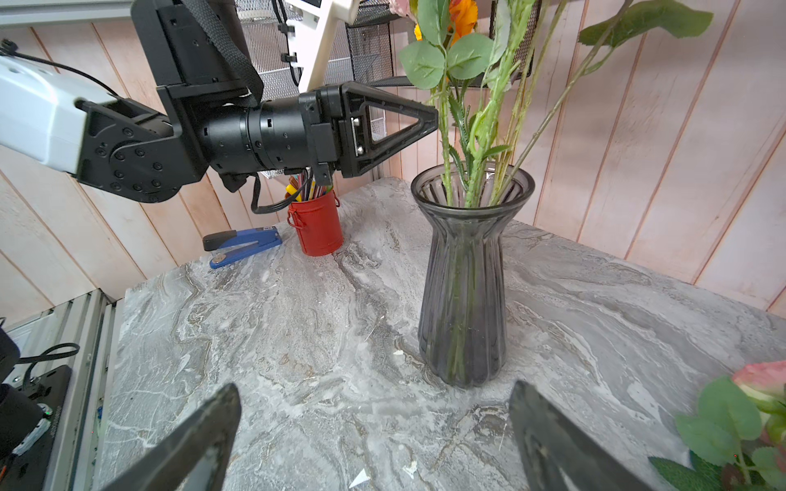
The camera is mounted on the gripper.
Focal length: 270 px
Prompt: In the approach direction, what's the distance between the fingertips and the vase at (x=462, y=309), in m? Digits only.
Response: 0.150

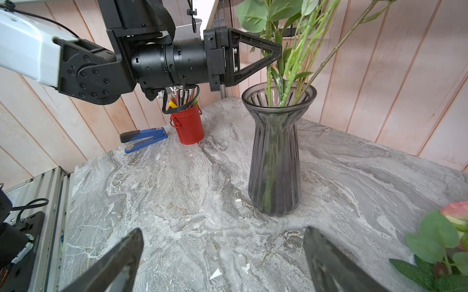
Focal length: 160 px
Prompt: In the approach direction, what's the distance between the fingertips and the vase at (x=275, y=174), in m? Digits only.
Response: 0.162

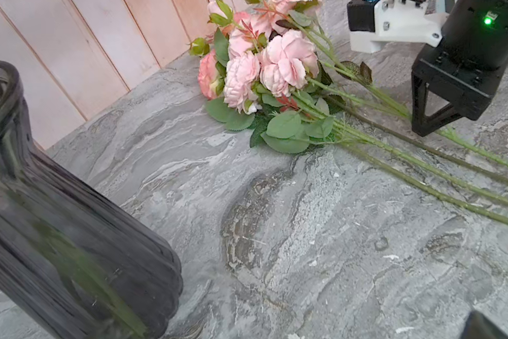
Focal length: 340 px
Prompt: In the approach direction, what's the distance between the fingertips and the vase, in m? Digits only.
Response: 0.078

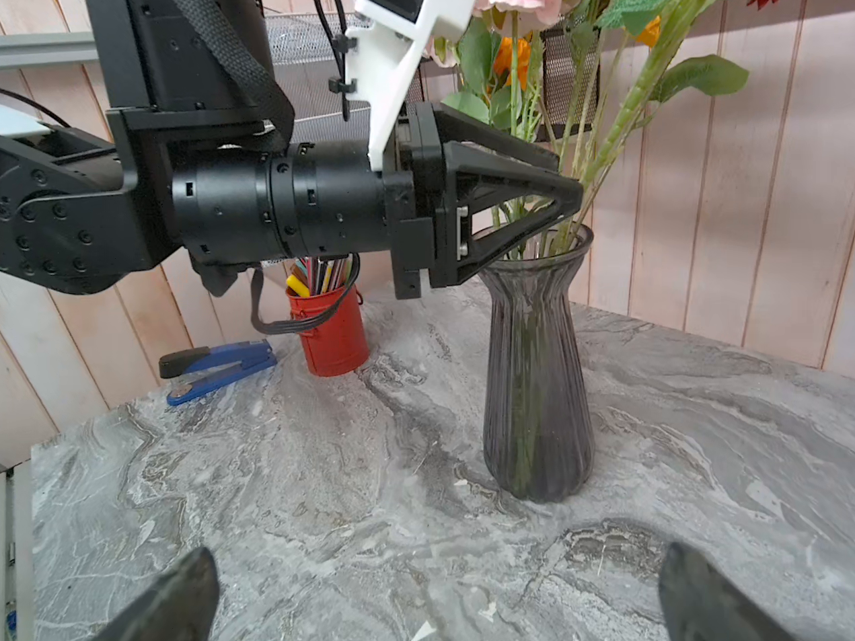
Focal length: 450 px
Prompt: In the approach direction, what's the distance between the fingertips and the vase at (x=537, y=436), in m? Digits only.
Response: 0.237

